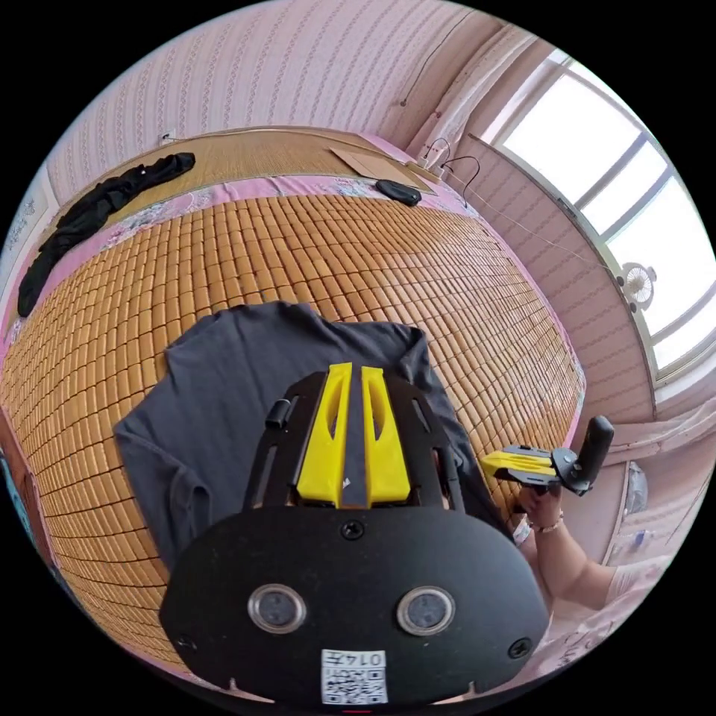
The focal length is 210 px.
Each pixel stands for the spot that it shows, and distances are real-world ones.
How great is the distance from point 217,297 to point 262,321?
0.088 m

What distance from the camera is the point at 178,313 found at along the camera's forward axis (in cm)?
23.2

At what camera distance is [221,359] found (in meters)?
0.235

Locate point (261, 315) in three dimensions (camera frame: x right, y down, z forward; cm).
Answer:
(-13.9, -6.9, 27.1)

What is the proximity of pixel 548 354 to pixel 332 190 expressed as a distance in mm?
863

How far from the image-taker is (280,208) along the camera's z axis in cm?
37.9

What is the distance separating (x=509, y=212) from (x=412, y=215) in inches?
50.52

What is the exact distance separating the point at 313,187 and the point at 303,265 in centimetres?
35.0

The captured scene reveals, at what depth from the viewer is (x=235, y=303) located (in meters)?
0.269

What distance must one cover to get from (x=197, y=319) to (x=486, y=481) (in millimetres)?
528

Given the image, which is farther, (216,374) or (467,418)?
(467,418)

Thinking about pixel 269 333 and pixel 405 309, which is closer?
pixel 269 333

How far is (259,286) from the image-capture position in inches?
11.49

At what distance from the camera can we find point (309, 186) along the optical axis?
456 mm

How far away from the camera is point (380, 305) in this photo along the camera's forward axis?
14.00 inches

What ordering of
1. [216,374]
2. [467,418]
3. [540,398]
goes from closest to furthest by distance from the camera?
1. [216,374]
2. [467,418]
3. [540,398]

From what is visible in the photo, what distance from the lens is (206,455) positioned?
0.191m

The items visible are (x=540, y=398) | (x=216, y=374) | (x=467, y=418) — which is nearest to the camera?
(x=216, y=374)

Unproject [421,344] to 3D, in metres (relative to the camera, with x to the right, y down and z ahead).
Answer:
(0.102, -0.034, 0.344)

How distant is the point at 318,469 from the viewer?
2.65 inches

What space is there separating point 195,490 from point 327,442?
0.761 feet

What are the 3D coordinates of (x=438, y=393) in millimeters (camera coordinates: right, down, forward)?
(123, 45, 319)

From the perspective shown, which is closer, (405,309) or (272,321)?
(272,321)
